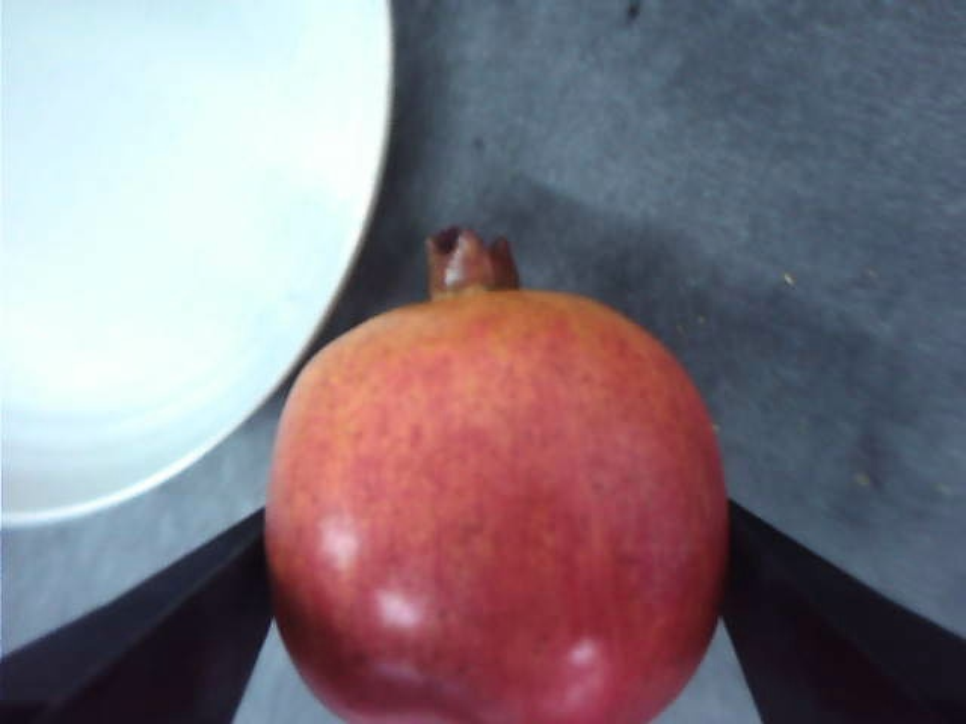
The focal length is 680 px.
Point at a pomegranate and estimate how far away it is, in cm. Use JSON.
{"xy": [498, 519], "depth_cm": 8.5}
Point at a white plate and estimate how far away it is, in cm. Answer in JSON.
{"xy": [196, 144], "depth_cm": 16.8}
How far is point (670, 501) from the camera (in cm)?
9.1
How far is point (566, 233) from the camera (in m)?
0.15
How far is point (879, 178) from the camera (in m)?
0.14
